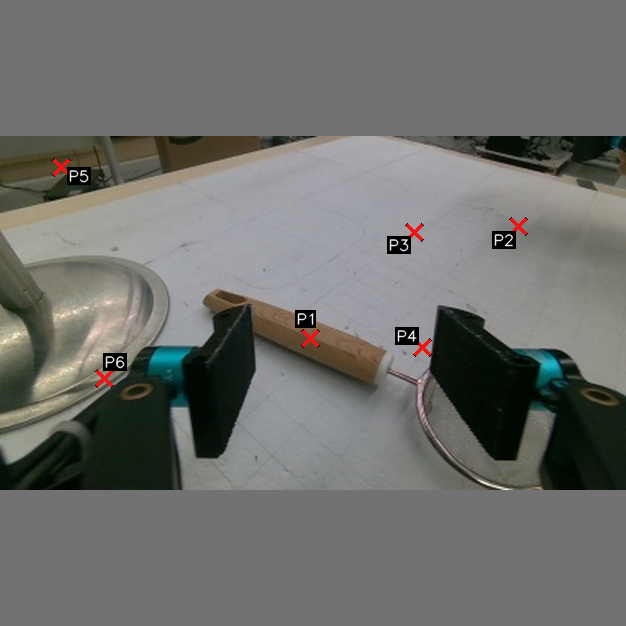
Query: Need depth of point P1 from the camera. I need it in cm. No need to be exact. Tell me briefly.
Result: Looks like 17 cm.
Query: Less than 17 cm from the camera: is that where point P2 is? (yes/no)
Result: No
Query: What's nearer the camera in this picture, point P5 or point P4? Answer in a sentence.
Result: Pretty sure it's point P4.
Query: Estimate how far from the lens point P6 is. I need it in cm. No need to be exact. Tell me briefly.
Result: 17 cm or so.
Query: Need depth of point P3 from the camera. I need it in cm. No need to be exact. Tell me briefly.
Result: 31 cm, roughly.
